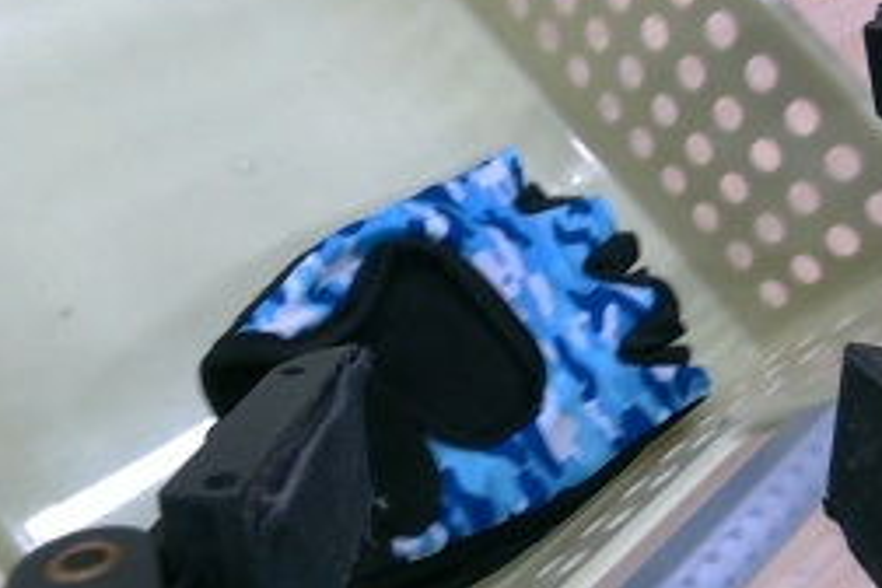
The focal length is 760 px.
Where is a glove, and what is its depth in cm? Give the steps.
Location: (495, 295)
Edges: (347, 229), (566, 515)
Size in the image = sqrt((566 - 347)^2 + (515 - 229)^2) = 360 px
True size ≈ 8.5 cm
Depth = focal length * true size / size in the image = 760 * 8.5 / 360 = 17.9 cm
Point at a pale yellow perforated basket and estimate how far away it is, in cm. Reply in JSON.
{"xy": [117, 103], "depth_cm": 21.0}
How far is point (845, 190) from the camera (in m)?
0.19
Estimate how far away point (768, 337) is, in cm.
23.0
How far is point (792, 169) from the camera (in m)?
0.19
